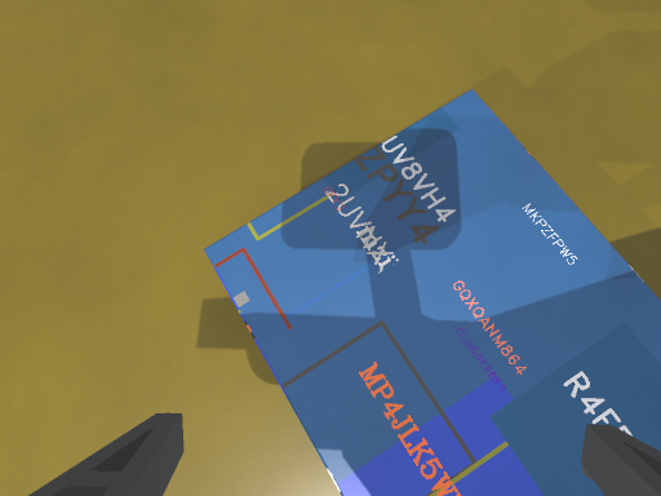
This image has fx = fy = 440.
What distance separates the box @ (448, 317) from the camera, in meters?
0.150 meters.
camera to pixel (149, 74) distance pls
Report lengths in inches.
9.7 inches.
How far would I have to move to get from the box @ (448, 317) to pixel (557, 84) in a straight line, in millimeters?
151 millimeters.
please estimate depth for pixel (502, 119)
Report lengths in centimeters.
22.3 centimeters.
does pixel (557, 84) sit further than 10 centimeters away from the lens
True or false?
True.
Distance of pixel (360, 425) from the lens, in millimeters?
142 millimeters.
